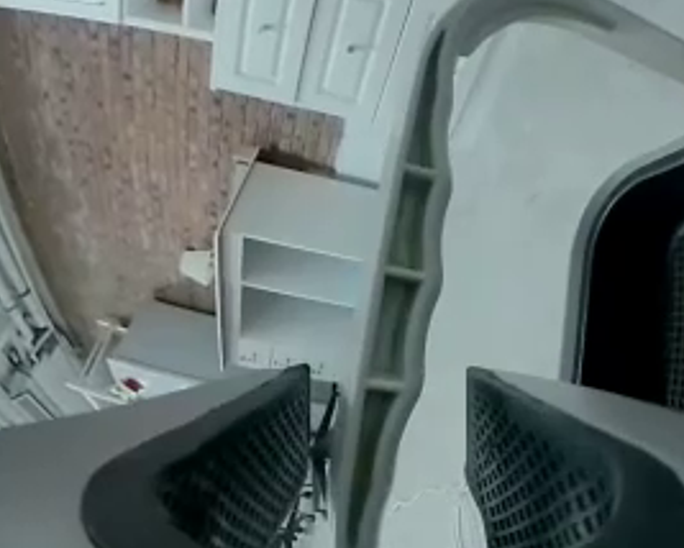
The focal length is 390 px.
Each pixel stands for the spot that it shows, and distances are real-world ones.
Let me check the distance from point (x=90, y=124) to point (x=236, y=308).
Answer: 4.1 ft
Distance of point (x=272, y=165) from the lens?
Answer: 6.2 ft
How far would I have to move to get from point (x=539, y=280) to point (x=593, y=142) in a straight line?
Answer: 0.8 ft
depth of point (x=52, y=346)
Answer: 10.5 ft
